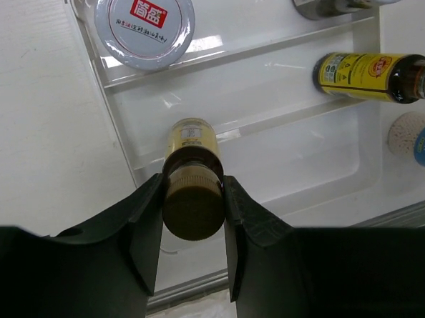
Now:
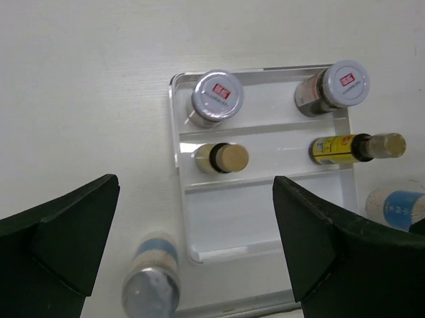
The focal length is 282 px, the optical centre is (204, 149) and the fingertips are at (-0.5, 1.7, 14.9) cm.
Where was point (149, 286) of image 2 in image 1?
out of view
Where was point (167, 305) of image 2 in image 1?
out of view
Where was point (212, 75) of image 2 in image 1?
out of view
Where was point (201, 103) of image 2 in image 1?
[116, 44]
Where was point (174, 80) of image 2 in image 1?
out of view
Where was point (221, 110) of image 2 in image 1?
[156, 51]
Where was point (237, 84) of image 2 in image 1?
out of view
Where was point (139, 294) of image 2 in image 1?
out of view
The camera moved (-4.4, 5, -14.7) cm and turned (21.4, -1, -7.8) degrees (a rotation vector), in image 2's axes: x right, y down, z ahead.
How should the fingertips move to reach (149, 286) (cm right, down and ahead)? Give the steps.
Match in image 1: out of view, so can't triangulate
Depth ≈ 27.3 cm
Right of the camera ≈ -5.4 cm
Down from the camera ≈ 13.4 cm
Offset = (right, down, depth) - fingertips = (-5.4, 13.4, 27.3) - (-0.5, 1.7, 14.9) = (-4.9, 11.7, 12.4) cm
Between the fingers? no
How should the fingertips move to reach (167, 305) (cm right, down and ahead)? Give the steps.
Match in image 1: out of view, so can't triangulate
Depth ≈ 27.3 cm
Right of the camera ≈ -3.6 cm
Down from the camera ≈ 15.3 cm
Offset = (right, down, depth) - fingertips = (-3.6, 15.3, 27.3) - (-0.5, 1.7, 14.9) = (-3.1, 13.6, 12.4) cm
Between the fingers? no
